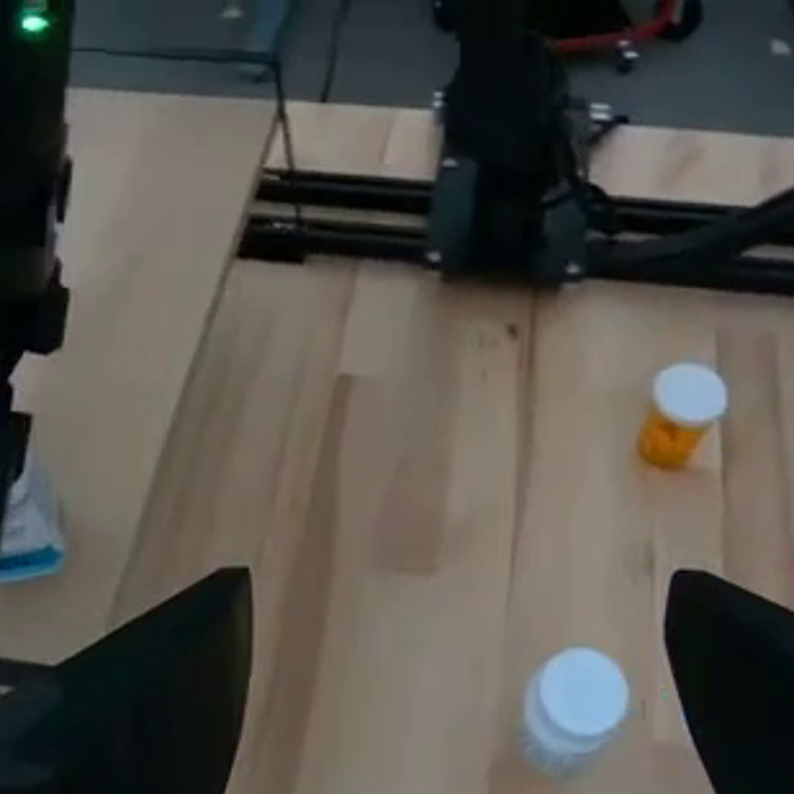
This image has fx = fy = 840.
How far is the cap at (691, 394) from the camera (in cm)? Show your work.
Physical size ≈ 4.6 cm
Edge pixels: (653, 394), (725, 394)
Size in pixels = 725 − 653 = 72 px
Depth = focal length × physical size / size in pixels = 840 × 4.6 / 72 = 53.7 cm
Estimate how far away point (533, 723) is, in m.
0.428
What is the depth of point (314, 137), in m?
0.751
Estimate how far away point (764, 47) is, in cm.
218.8
